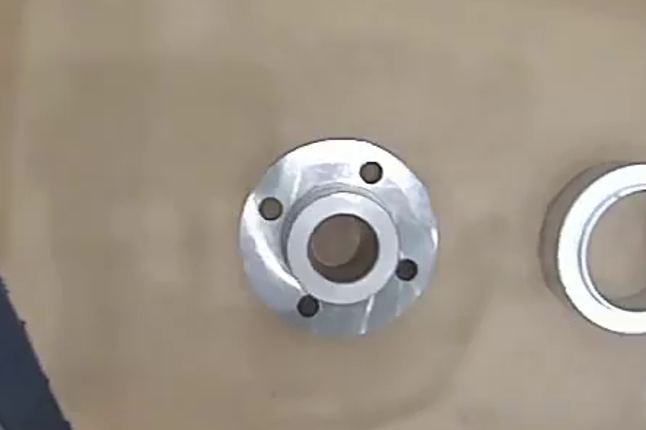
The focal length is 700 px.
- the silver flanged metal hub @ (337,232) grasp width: 5.6 centimeters
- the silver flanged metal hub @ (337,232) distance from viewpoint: 20.0 centimeters
